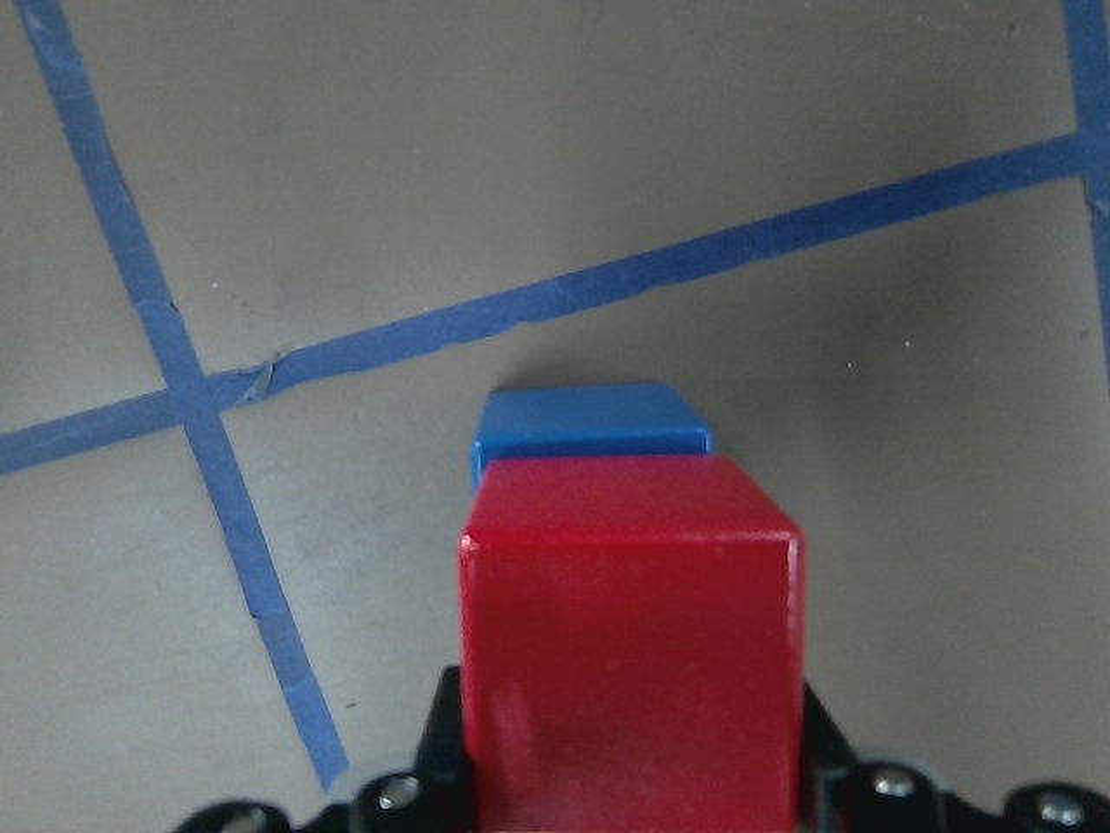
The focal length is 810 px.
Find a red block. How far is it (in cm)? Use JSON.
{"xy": [633, 582], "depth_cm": 11.2}
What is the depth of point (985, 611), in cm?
22.5
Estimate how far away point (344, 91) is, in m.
0.191
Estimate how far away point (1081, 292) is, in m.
0.205
